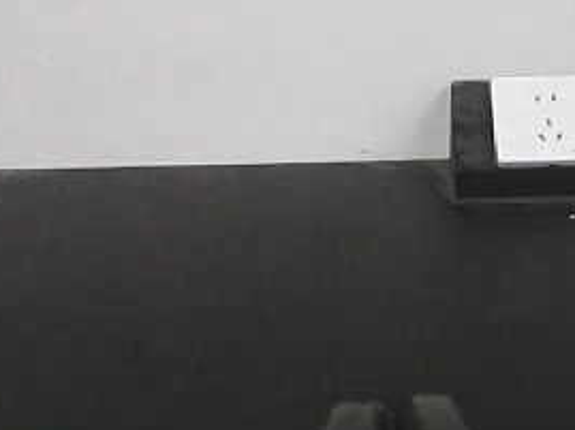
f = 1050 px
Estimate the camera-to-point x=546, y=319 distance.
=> Point x=546, y=319 sits about 614 millimetres away.
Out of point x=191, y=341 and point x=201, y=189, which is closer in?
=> The nearer one is point x=191, y=341.
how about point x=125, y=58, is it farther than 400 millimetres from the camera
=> Yes.
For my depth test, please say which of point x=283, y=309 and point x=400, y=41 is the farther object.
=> Point x=400, y=41, by depth.
